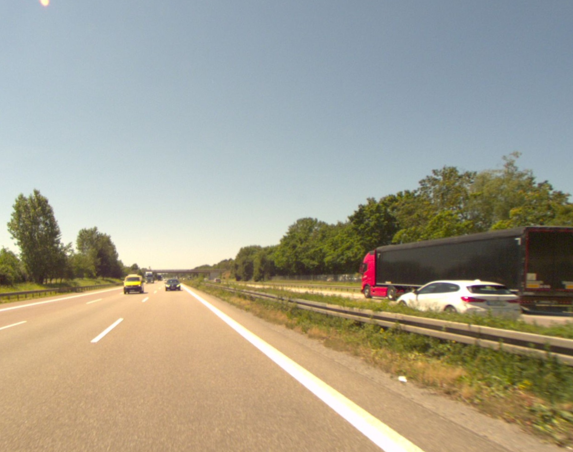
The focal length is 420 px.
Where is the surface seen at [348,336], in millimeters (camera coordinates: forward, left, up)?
(10660, -1375, -2679)

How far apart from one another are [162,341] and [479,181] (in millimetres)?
60611

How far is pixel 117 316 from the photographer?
16.6 meters

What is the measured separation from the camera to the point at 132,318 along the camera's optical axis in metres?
15.5

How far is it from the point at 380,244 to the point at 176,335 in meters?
71.4

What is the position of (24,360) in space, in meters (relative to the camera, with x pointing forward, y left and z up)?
(7.45, 5.41, -2.76)

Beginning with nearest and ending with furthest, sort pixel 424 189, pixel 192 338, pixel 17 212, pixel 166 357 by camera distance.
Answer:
pixel 166 357
pixel 192 338
pixel 17 212
pixel 424 189

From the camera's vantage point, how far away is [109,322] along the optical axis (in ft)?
47.5

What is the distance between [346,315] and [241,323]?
4.54 metres

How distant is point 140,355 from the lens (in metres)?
8.26

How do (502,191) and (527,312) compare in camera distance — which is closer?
(527,312)

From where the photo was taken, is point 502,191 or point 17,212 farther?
point 502,191

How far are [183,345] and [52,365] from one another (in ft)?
11.2

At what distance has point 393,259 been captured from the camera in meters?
34.0

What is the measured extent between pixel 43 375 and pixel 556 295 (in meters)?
11.4

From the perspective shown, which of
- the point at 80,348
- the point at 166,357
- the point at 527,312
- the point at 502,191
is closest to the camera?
the point at 166,357

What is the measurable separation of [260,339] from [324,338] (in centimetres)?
155

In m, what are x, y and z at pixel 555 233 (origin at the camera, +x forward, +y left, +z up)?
(21.06, -10.43, -0.57)

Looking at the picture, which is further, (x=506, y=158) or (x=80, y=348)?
(x=506, y=158)

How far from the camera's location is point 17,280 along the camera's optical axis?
44.8 metres

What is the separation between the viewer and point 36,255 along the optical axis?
49.4m

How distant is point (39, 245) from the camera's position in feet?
167

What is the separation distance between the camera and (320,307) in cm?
1292
